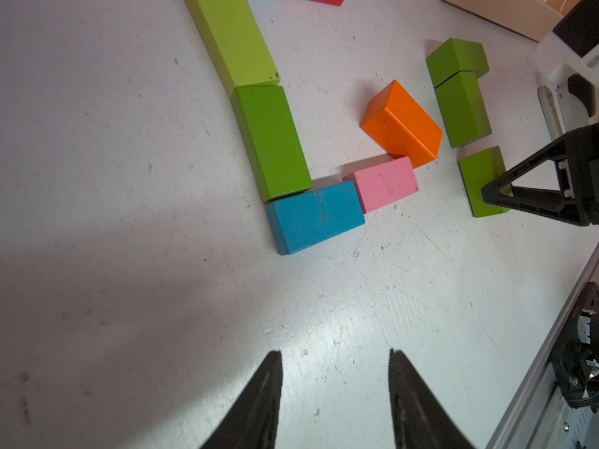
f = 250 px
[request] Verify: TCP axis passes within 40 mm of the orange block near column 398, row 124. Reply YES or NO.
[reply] NO
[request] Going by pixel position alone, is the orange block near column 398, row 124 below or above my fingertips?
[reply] above
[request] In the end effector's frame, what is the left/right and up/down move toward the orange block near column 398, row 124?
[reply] right: 48 mm, then up: 64 mm
